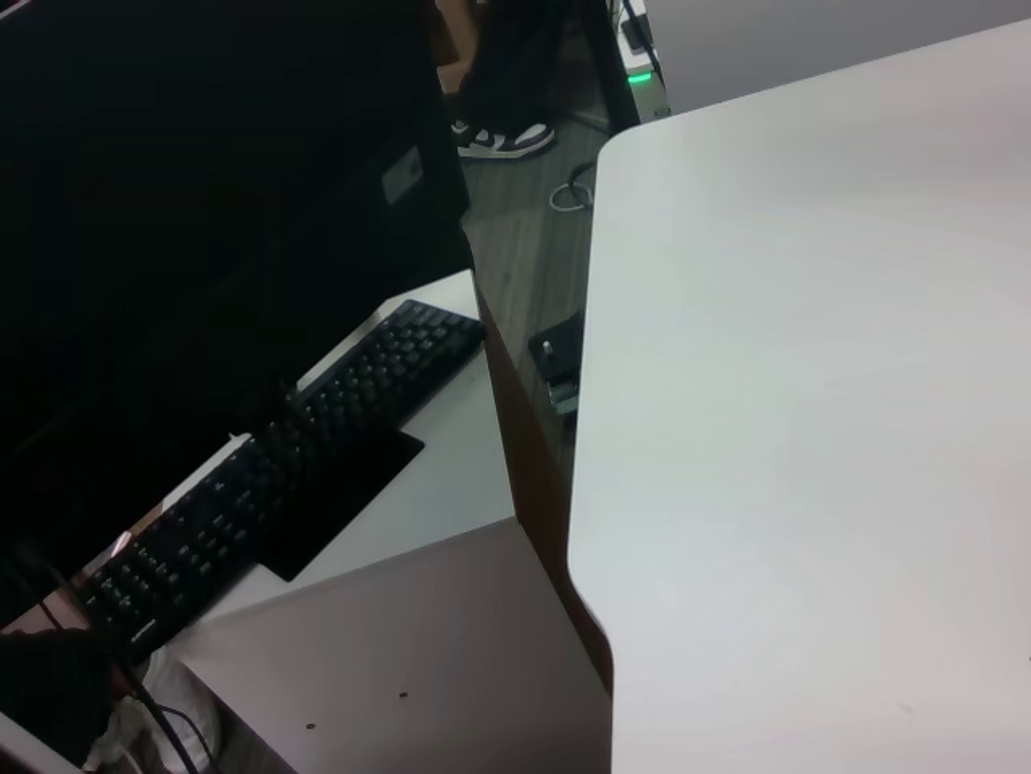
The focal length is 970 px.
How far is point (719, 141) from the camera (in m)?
0.65
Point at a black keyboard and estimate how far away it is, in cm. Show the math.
Pixel: (334, 428)
Edges: (115, 644), (477, 321)
Span in pixels = √((477 - 115)² + (644 - 321)²) = 485 px
Physical span ≈ 40.6 cm
Depth = focal length · physical span / span in pixels = 970 · 40.6 / 485 = 81.2 cm
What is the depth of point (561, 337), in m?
1.60
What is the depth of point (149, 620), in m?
0.78
